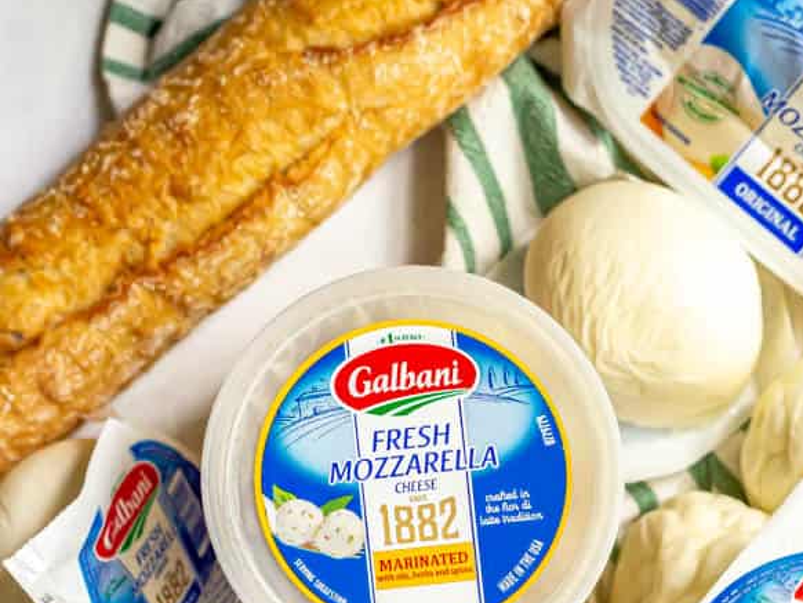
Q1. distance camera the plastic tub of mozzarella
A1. Looks like 55.0 centimeters.

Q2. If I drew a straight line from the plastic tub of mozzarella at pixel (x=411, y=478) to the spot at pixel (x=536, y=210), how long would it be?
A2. roughly 12.4 centimeters

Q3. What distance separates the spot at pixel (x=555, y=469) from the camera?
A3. Close to 55.4 centimeters.

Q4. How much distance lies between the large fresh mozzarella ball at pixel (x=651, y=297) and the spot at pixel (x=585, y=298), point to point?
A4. The distance is about 1.9 centimeters.

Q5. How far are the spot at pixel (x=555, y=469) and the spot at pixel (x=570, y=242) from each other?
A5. About 8.1 centimeters, straight-line.

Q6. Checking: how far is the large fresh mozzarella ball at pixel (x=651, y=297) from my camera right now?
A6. Approximately 59.1 centimeters.

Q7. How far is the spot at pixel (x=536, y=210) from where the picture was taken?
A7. 63.6 centimeters, roughly.

